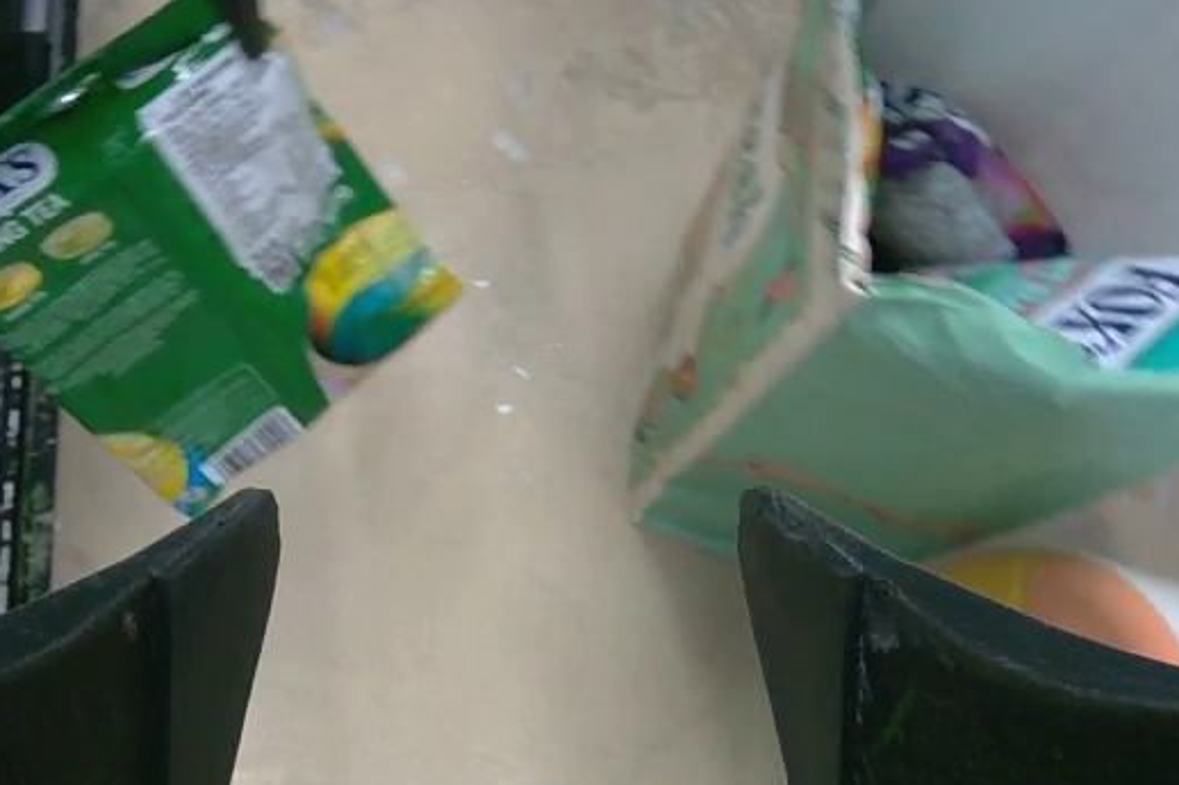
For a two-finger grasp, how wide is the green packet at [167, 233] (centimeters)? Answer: 12.5 centimeters.
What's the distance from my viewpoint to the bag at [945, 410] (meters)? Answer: 0.227 meters.
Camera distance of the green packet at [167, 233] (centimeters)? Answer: 26.0 centimeters.
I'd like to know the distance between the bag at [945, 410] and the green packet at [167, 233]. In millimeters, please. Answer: 220 millimeters.
